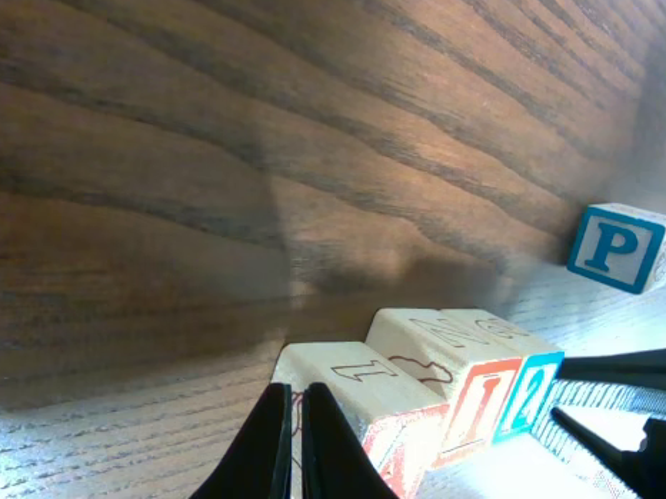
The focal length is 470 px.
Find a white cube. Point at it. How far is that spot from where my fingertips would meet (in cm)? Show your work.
Where the fingertips would meet: pixel (289, 406), depth ≈ 9.5 cm
White cube: pixel (628, 239), depth ≈ 18.1 cm
Ahead = object depth - fingertip depth = 18.1 - 9.5 = 8.6 cm
Right of the fingertips ≈ 13.2 cm
Down from the fingertips ≈ -3.5 cm
Total distance = √(ahead² + right² + down²) = √(8.6² + 13.2² + (-3.5)²) = 16.1 cm
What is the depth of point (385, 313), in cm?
12.8
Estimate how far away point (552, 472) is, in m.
0.31
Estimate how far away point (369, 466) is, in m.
0.06
